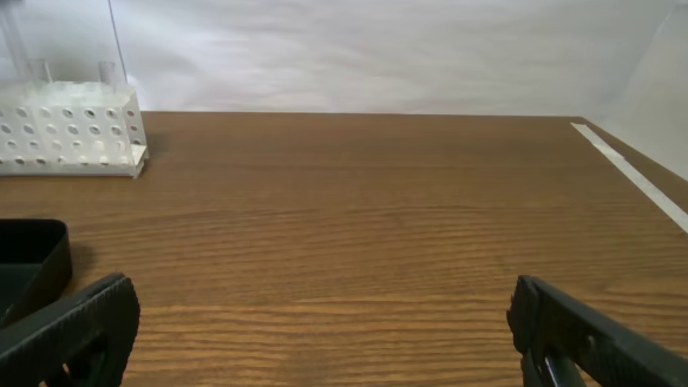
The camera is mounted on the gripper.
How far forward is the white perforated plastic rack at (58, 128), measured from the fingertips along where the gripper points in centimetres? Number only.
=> 30.9
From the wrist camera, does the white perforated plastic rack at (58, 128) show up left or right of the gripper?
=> left
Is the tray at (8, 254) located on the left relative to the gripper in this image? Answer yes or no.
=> yes
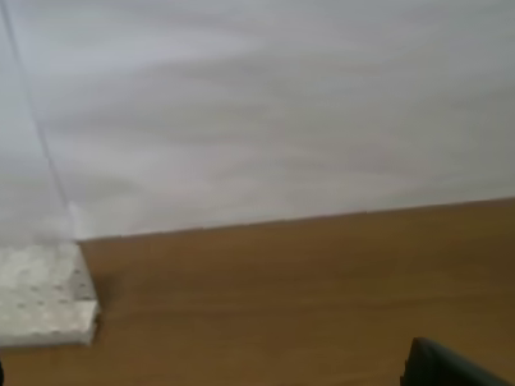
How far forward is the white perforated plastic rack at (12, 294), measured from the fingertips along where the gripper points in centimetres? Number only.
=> 25.3
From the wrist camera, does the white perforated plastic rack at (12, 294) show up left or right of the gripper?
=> left
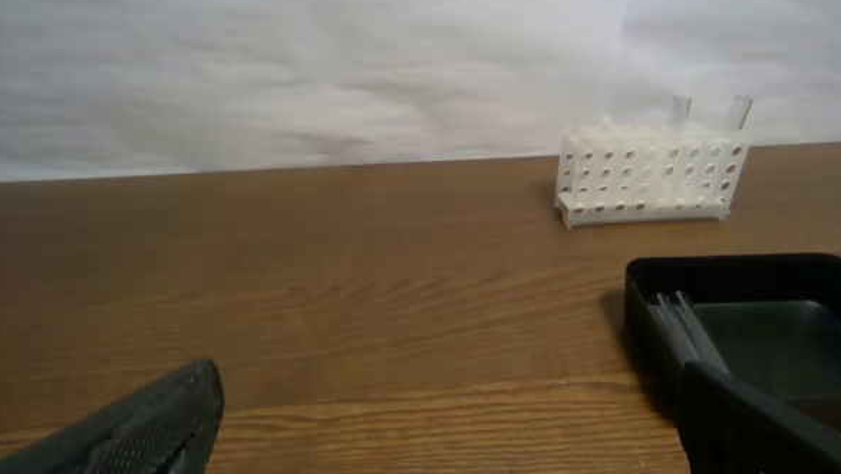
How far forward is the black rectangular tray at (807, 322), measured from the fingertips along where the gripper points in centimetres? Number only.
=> 23.0
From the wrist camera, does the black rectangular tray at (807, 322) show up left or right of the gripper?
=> right
